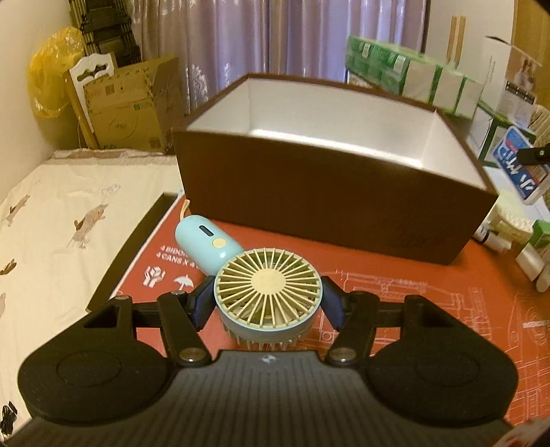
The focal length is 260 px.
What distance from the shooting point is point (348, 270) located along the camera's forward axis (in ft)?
0.86

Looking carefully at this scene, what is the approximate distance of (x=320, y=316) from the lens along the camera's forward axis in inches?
8.67

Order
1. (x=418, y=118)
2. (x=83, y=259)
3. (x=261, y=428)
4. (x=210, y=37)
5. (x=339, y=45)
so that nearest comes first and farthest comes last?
(x=261, y=428) → (x=418, y=118) → (x=83, y=259) → (x=339, y=45) → (x=210, y=37)

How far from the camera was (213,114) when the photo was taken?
0.32 metres

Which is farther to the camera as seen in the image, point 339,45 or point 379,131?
point 339,45

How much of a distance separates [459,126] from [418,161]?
25.2 cm

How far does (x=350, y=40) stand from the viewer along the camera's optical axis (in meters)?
0.51

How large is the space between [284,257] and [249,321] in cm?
4.7

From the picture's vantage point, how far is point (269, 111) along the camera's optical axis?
44.2cm

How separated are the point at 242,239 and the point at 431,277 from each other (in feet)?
0.75

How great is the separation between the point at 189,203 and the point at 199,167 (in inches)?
2.51

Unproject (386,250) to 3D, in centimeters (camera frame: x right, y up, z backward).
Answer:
(13.4, -3.6, -27.0)

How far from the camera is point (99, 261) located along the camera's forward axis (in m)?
0.58

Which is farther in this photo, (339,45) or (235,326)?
(339,45)

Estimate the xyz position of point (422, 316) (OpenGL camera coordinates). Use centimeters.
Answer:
(5.7, -3.6, -7.7)

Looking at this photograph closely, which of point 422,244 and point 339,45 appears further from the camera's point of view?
point 339,45

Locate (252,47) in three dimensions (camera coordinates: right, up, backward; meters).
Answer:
(-0.102, 1.030, -1.293)

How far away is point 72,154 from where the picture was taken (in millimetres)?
1007

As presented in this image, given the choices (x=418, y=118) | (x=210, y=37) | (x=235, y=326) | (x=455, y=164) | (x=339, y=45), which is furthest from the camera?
(x=210, y=37)

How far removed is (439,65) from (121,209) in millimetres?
936

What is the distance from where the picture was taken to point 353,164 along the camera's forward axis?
210 millimetres

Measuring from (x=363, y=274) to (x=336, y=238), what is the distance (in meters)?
0.05

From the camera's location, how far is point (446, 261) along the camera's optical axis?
0.842 feet
